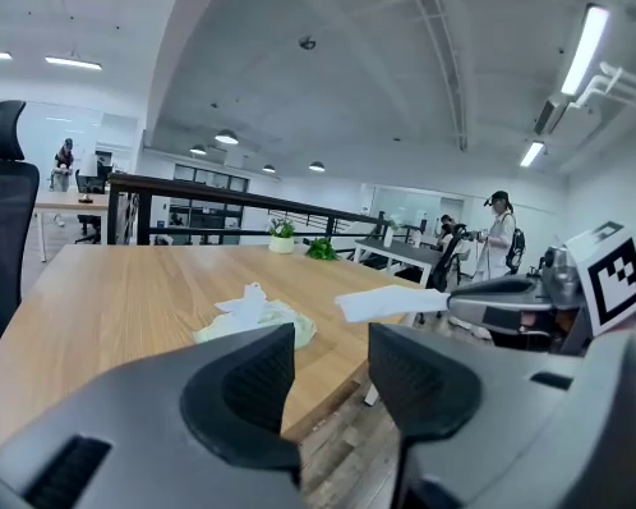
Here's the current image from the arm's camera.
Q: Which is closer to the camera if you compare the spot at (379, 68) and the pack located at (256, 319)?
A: The pack located at (256, 319).
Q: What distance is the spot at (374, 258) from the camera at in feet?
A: 10.1 ft.
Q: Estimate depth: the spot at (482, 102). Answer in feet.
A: 6.9 ft.
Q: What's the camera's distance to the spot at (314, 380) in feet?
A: 0.9 ft.
